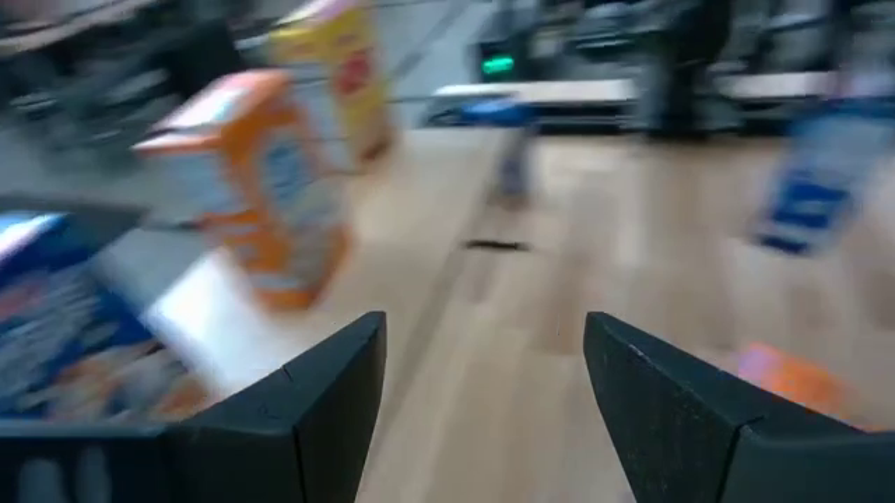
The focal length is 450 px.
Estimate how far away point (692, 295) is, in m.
0.418
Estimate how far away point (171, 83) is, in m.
2.912
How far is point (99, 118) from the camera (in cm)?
301.2
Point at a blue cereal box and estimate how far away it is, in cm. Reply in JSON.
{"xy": [843, 137], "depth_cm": 29.0}
